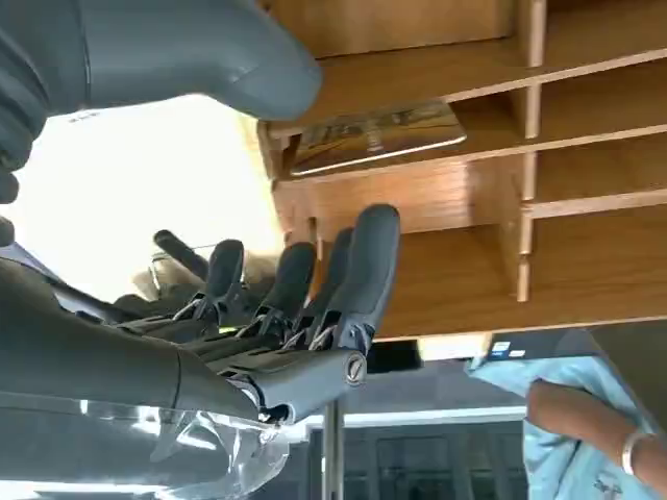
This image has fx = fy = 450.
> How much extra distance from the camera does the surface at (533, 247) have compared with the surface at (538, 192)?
about 46 millimeters
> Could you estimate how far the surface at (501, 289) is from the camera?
about 228 millimeters
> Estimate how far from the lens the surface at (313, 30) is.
about 186 millimeters
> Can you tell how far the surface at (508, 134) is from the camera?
about 180 millimeters
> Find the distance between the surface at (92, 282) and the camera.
about 440 millimeters
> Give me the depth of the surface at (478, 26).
about 182 millimeters
